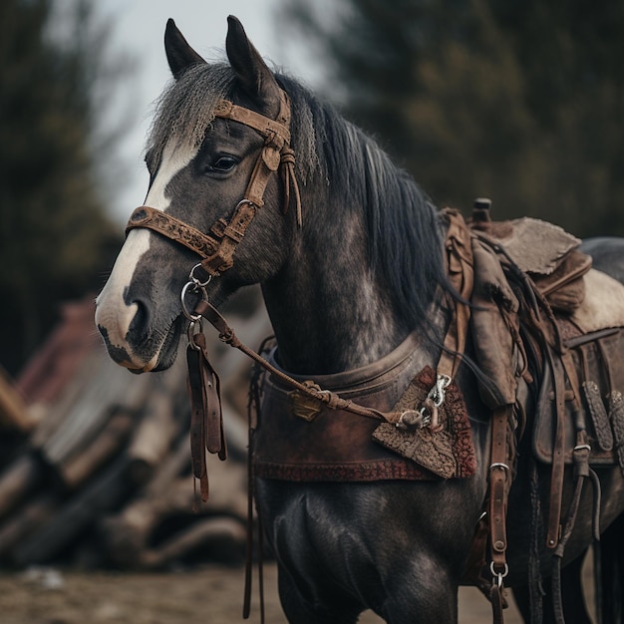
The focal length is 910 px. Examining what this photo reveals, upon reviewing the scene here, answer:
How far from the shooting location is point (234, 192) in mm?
2387

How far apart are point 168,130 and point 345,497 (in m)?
1.10

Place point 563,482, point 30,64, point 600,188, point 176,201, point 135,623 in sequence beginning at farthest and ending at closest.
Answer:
1. point 30,64
2. point 600,188
3. point 135,623
4. point 563,482
5. point 176,201

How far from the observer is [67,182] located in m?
15.5

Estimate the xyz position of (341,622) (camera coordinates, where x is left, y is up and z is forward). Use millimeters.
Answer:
(-88, -929, 2732)

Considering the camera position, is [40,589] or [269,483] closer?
[269,483]

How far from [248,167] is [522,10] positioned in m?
13.8

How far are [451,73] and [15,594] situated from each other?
11.0 meters

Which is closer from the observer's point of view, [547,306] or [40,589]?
[547,306]

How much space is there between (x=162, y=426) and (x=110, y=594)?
5.02 feet

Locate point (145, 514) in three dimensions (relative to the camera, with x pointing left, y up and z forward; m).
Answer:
(1.21, -1.47, 6.61)

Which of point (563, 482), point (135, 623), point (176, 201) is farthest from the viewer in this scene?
point (135, 623)

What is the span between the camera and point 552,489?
106 inches

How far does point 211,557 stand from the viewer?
7027 millimetres

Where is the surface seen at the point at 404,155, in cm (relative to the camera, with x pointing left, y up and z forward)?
(-174, 296, 1722)

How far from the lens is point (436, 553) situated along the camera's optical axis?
250 cm

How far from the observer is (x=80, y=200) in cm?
1572

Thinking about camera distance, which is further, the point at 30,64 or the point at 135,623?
the point at 30,64

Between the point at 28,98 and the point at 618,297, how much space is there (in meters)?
13.8

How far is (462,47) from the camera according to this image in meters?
15.0

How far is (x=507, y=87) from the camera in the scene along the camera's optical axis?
13586 mm

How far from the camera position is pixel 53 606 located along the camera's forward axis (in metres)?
5.71

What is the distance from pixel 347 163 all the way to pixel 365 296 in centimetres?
38
